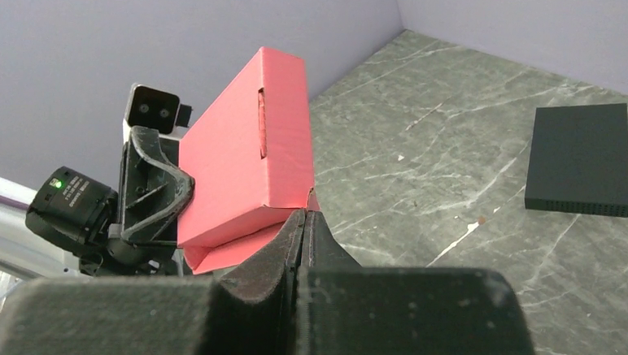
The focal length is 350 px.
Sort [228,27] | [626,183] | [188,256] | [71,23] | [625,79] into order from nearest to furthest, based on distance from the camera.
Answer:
1. [188,256]
2. [626,183]
3. [625,79]
4. [71,23]
5. [228,27]

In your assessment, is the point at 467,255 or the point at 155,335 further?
the point at 467,255

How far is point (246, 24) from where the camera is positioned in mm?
713

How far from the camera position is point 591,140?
426 millimetres

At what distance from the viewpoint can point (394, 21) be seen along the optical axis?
2.808ft

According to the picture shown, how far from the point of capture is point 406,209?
521 mm

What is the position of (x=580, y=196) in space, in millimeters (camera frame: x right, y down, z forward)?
(303, 21, 391)

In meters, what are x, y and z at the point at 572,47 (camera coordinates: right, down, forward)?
(0.380, -0.191, 0.503)

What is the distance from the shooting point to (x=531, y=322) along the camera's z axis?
0.360 meters

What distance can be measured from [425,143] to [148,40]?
534mm

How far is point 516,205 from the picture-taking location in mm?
446

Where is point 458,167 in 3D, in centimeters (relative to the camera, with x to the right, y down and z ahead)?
(21.7, -1.5, 52.5)

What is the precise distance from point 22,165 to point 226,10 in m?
0.484

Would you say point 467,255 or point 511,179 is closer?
point 467,255

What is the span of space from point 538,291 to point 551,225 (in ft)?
0.280

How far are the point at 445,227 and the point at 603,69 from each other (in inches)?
12.50

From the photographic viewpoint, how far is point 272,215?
162mm

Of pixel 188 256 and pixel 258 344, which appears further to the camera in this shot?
pixel 188 256

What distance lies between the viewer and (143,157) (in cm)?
27.2

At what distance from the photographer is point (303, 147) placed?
0.167m

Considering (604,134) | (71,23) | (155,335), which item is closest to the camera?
(155,335)

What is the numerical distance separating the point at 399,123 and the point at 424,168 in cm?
12.9

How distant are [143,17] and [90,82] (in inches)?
6.05
